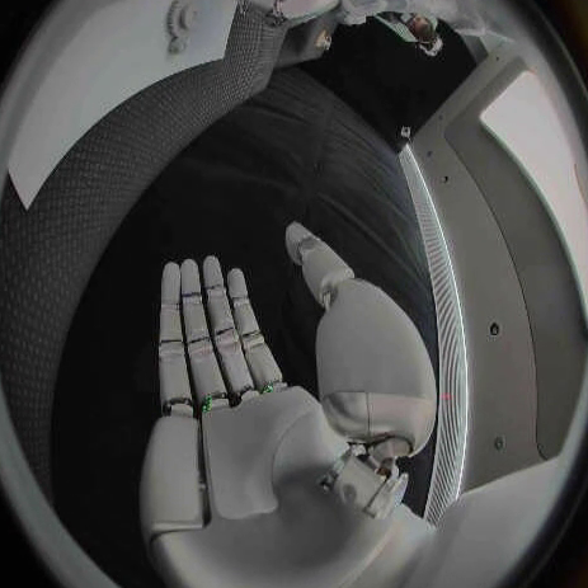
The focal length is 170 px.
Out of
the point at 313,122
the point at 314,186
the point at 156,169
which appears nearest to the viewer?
the point at 156,169

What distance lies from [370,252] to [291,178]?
53.5 cm

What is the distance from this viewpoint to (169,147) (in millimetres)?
215

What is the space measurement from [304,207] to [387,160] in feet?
6.325

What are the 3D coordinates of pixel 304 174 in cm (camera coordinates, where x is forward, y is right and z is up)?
(82.2, 5.7, 50.9)

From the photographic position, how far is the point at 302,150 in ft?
2.939

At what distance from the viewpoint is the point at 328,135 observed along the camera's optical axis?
3.747ft

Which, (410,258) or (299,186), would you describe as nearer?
(299,186)

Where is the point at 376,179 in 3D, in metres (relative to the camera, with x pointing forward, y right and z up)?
(1.321, 0.760, 0.832)

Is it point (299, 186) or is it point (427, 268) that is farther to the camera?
point (427, 268)

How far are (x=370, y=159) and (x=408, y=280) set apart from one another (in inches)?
42.26

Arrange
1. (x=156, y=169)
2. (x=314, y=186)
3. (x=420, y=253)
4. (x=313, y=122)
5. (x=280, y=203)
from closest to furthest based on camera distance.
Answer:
1. (x=156, y=169)
2. (x=280, y=203)
3. (x=314, y=186)
4. (x=313, y=122)
5. (x=420, y=253)

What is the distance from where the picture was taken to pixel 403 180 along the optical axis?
1870 mm

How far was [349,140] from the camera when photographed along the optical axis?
1.337 meters

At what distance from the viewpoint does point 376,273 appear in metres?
0.873

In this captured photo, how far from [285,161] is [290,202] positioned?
0.239 meters

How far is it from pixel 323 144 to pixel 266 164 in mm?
624

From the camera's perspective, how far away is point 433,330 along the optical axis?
3.487 feet

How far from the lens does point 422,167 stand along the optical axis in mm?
1782

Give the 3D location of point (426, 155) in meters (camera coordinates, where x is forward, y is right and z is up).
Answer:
(1.732, 1.942, 1.602)

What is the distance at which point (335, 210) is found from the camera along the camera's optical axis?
0.858m

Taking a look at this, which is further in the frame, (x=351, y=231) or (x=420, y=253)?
(x=420, y=253)

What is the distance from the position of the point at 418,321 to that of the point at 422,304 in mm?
187
